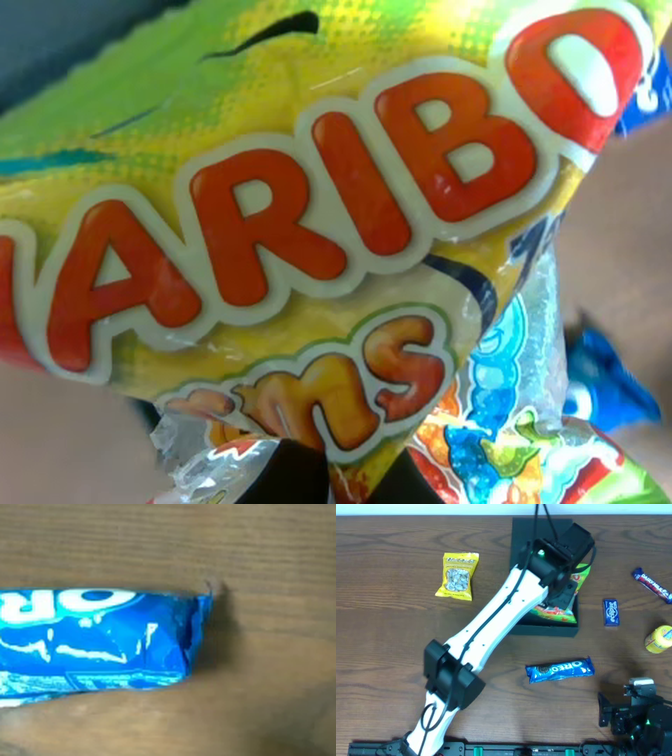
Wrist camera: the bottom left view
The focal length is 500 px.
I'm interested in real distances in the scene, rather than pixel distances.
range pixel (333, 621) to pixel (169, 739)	9.0 cm.
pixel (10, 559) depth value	27.3 cm.
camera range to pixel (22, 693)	21.4 cm.
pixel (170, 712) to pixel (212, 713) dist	1.8 cm.
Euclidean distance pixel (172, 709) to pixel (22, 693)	6.1 cm.
